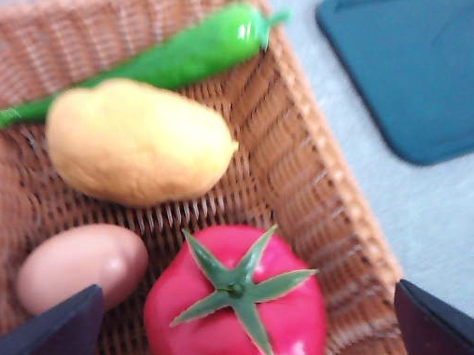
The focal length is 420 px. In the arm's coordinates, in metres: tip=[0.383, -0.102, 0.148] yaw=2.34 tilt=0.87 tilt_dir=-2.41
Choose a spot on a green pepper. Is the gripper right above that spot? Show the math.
Green pepper: pixel (169, 61)
Spot straight below the gripper: (248, 325)
Gap right in the image ≈ -0.045 m
Gap up in the image ≈ 0.153 m
Image right, in the arm's axes = (cos(yaw), sin(yaw)) = (cos(2.34), sin(2.34)) = (-0.696, 0.718)
Image up, in the arm's axes = (-sin(yaw), cos(yaw)) = (-0.718, -0.696)
Move = gap right × image right + gap up × image up = -0.045 × (-0.696, 0.718) + 0.153 × (-0.718, -0.696) = (-0.079, -0.139) m
Target = tip + move = (0.383, -0.102) + (-0.079, -0.139) = (0.304, -0.241) m
Length of the move = √((-0.079)² + (-0.139)²) = 0.160 m
Lined up (within 0.02 m)? 0.160 ≥ 0.02, so no
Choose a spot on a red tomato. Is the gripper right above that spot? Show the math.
Red tomato: pixel (235, 333)
Spot straight below the gripper: (248, 325)
Gap right in the image ≈ -0.005 m
Gap up in the image ≈ -0.002 m
Image right, in the arm's axes = (cos(yaw), sin(yaw)) = (cos(2.34), sin(2.34)) = (-0.696, 0.718)
Image up, in the arm's axes = (-sin(yaw), cos(yaw)) = (-0.718, -0.696)
Move = gap right × image right + gap up × image up = -0.005 × (-0.696, 0.718) + (-0.002) × (-0.718, -0.696) = (0.005, -0.002) m
Target = tip + move = (0.383, -0.102) + (0.005, -0.002) = (0.388, -0.104) m
Length of the move = √(0.005² + (-0.002)²) = 0.005 m
Lined up (within 0.02 m)? 0.005 < 0.02, so yes
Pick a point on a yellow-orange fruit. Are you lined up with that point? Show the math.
Yellow-orange fruit: pixel (137, 141)
Spot straight below the gripper: (248, 325)
Gap right in the image ≈ -0.053 m
Gap up in the image ≈ 0.088 m
Image right, in the arm's axes = (cos(yaw), sin(yaw)) = (cos(2.34), sin(2.34)) = (-0.696, 0.718)
Image up, in the arm's axes = (-sin(yaw), cos(yaw)) = (-0.718, -0.696)
Move = gap right × image right + gap up × image up = -0.053 × (-0.696, 0.718) + 0.088 × (-0.718, -0.696) = (-0.026, -0.099) m
Target = tip + move = (0.383, -0.102) + (-0.026, -0.099) = (0.357, -0.201) m
Length of the move = √((-0.026)² + (-0.099)²) = 0.102 m
Lined up (within 0.02 m)? 0.102 ≥ 0.02, so no
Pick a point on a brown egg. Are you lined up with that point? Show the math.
Brown egg: pixel (79, 266)
Spot straight below the gripper: (248, 325)
Gap right in the image ≈ -0.076 m
Gap up in the image ≈ 0.032 m
Image right, in the arm's axes = (cos(yaw), sin(yaw)) = (cos(2.34), sin(2.34)) = (-0.696, 0.718)
Image up, in the arm's axes = (-sin(yaw), cos(yaw)) = (-0.718, -0.696)
Move = gap right × image right + gap up × image up = -0.076 × (-0.696, 0.718) + 0.032 × (-0.718, -0.696) = (0.030, -0.077) m
Target = tip + move = (0.383, -0.102) + (0.030, -0.077) = (0.413, -0.179) m
Length of the move = √(0.030² + (-0.077)²) = 0.083 m
Lined up (within 0.02 m)? 0.083 ≥ 0.02, so no
